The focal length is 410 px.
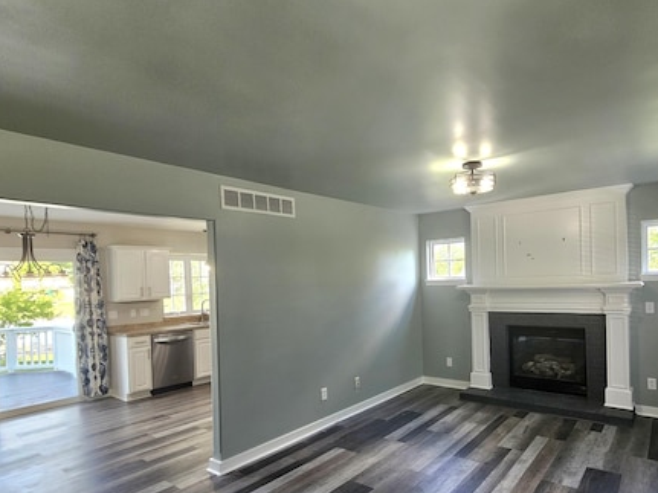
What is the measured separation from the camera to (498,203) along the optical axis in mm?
4960

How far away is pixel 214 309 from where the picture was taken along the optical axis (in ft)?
11.7

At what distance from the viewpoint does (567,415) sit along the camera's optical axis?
13.0 feet

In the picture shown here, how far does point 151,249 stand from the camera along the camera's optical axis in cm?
675

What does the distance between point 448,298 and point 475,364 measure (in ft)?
3.24

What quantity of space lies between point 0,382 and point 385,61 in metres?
6.89

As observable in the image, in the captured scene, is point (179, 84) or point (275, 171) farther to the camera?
point (275, 171)

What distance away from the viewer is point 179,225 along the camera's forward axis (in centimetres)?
684

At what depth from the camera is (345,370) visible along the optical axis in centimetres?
456

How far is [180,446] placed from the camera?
4.07 metres

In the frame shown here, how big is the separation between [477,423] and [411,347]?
1676mm

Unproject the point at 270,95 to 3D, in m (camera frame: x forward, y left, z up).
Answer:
(2.15, 0.26, 0.72)

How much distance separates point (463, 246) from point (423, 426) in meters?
2.57

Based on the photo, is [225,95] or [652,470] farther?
[652,470]

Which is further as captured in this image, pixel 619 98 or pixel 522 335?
pixel 522 335

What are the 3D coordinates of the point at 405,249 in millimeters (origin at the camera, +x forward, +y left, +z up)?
(5621, -1103, -63)

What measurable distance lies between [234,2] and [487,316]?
4597 mm

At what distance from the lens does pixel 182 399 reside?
5923 millimetres

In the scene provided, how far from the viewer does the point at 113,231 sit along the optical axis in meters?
6.70

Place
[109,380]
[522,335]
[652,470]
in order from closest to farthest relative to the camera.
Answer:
[652,470]
[522,335]
[109,380]

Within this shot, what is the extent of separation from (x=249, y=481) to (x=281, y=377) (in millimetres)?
976

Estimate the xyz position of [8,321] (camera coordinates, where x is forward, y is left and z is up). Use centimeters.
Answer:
(621, 430, -108)

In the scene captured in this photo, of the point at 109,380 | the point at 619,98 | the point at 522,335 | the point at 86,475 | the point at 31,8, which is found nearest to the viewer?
the point at 31,8
